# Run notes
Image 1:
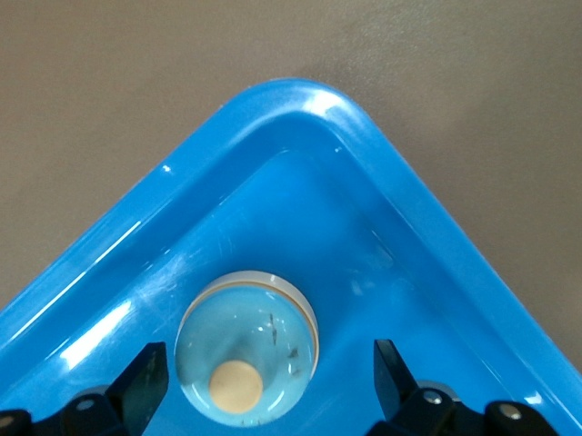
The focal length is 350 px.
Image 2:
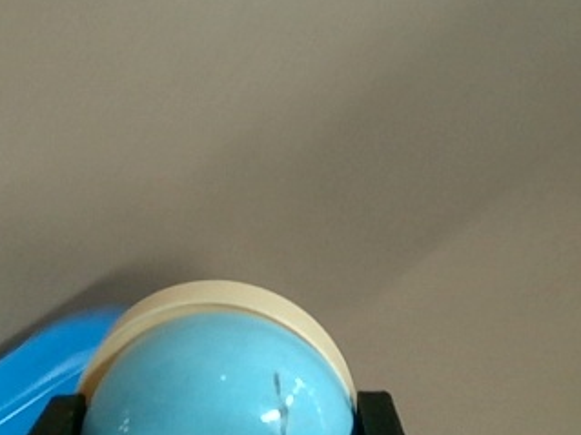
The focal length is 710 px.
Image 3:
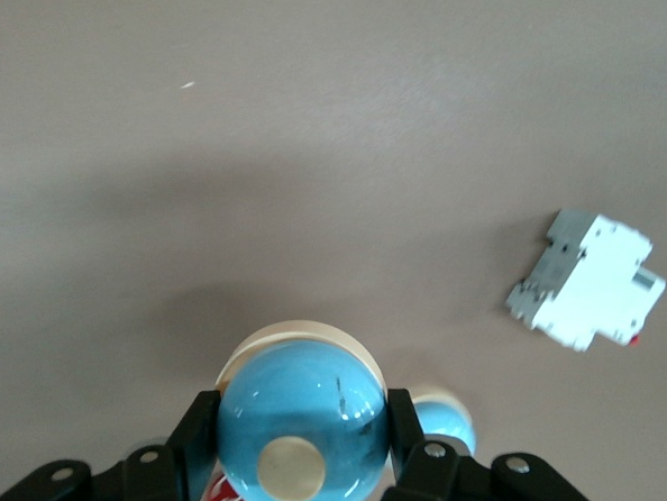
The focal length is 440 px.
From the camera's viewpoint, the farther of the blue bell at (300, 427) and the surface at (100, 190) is the surface at (100, 190).
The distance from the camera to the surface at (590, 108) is 27.0 centimeters.
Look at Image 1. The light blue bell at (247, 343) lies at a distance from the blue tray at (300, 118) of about 8.6 centimeters.
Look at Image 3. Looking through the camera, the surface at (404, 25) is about 24.9 centimeters away.
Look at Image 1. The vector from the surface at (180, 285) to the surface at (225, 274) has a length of 2.2 centimeters.
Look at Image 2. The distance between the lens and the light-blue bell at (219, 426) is 12.9 centimeters.
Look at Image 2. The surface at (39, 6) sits 23.2 centimeters from the camera.
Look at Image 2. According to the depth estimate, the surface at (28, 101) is 23.7 centimeters from the camera.
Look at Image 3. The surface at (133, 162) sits 25.0 centimeters from the camera.
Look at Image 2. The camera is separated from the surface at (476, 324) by 28.8 centimeters.
